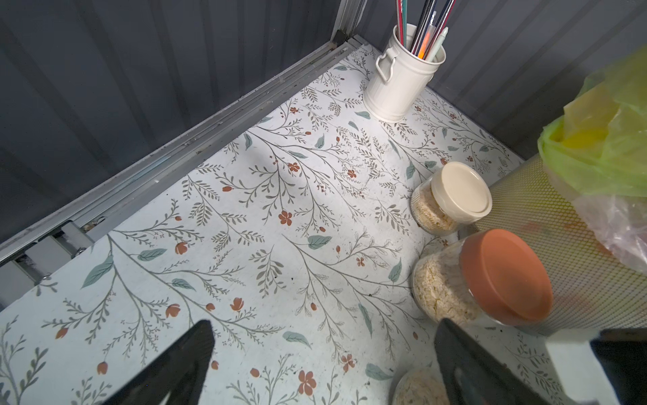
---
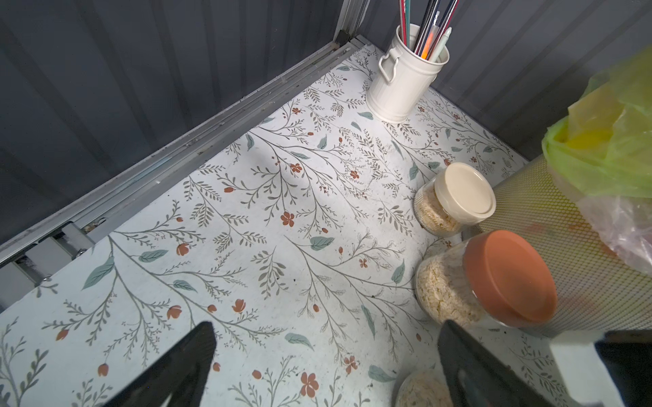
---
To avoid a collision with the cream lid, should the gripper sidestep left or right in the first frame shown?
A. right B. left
B
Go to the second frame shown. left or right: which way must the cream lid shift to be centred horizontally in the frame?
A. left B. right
A
